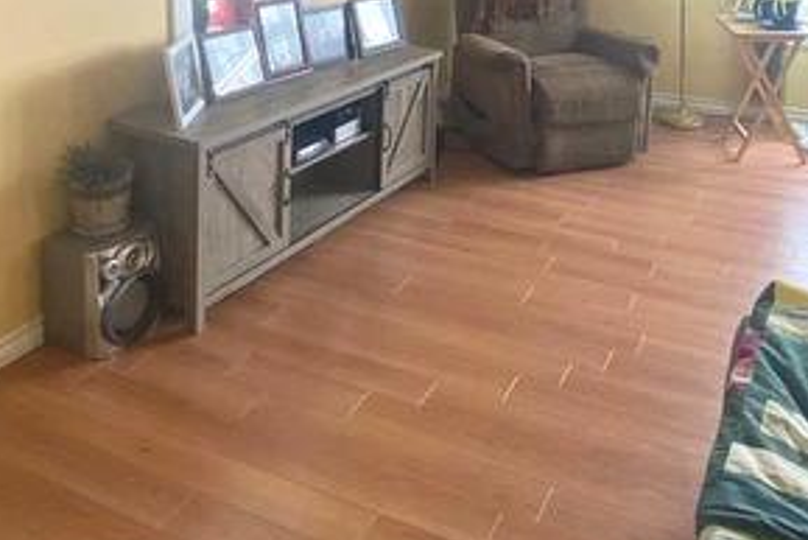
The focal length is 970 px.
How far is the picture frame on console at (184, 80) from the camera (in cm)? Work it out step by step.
Endpoints: (178, 39), (190, 124)
True size ≈ 25.6 cm
Size in pixels = √((190 - 178)² + (124 - 39)²) = 86 px
Distance = focal length · true size / size in pixels = 970 · 25.6 / 86 = 288.7 cm
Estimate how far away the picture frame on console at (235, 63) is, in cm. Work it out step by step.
Endpoints: (224, 30), (236, 94)
True size ≈ 21.6 cm
Size in pixels = √((236 - 224)² + (94 - 30)²) = 65 px
Distance = focal length · true size / size in pixels = 970 · 21.6 / 65 = 322.3 cm
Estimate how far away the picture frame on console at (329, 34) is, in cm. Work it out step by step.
Endpoints: (326, 4), (326, 65)
True size ≈ 23.6 cm
Size in pixels = 65 - 4 = 61 px
Distance = focal length · true size / size in pixels = 970 · 23.6 / 61 = 375.3 cm
